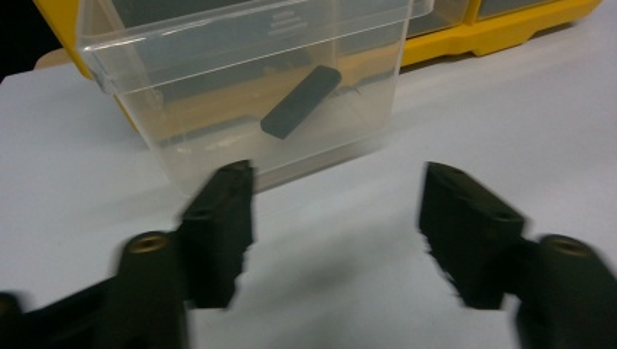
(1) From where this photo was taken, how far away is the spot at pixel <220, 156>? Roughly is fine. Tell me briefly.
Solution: About 6 in.
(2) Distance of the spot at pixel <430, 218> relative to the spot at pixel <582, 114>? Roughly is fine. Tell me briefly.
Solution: 8 in or so.
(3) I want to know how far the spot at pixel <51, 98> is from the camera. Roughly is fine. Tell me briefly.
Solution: I'd estimate 10 in.
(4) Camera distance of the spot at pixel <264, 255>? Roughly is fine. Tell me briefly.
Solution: It's 6 in away.
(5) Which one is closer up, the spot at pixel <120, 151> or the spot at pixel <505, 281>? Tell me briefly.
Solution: It's the spot at pixel <505, 281>.
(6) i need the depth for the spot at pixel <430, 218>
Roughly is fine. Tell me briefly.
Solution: It's about 4 in away.
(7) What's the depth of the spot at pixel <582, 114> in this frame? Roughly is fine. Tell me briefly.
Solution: The spot at pixel <582, 114> sits about 8 in away.
